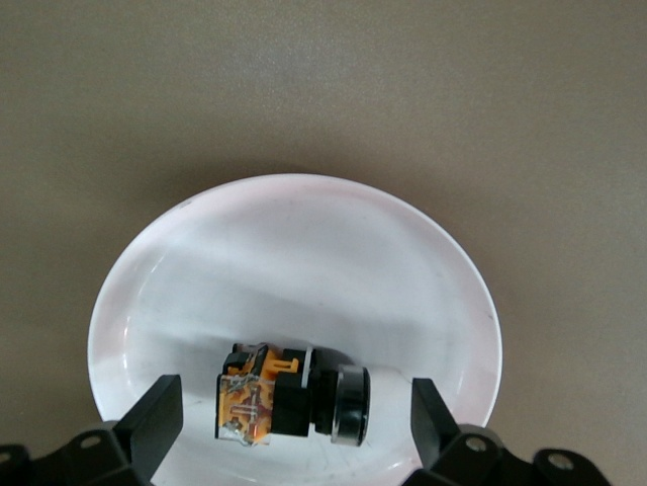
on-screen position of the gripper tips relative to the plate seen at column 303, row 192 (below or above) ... below
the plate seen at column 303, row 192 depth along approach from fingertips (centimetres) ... 1.0
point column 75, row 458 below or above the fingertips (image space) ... below
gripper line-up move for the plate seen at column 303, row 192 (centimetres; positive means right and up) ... [0.2, 8.1]
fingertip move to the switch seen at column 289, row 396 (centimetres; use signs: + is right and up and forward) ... [-0.4, -0.5, 0.1]
